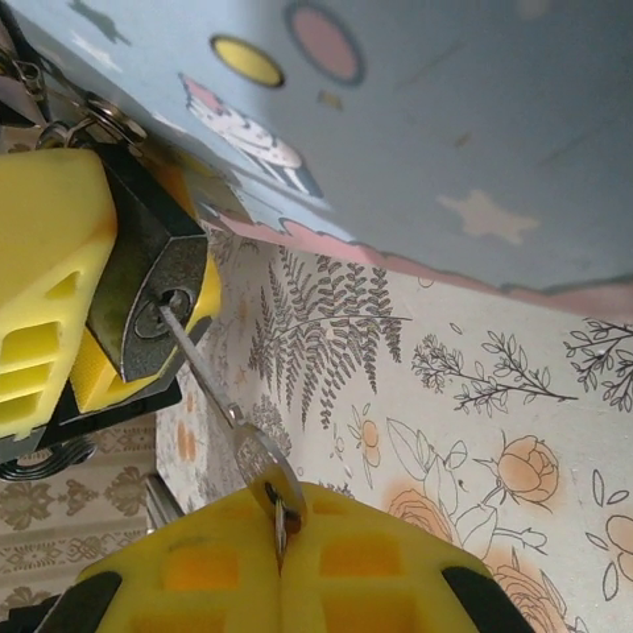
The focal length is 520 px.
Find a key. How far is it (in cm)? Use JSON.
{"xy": [268, 475], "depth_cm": 7.5}
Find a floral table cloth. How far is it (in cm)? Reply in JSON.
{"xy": [524, 431], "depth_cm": 13.1}
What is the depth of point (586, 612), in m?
0.115
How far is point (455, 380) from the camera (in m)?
0.154
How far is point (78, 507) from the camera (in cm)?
67.3
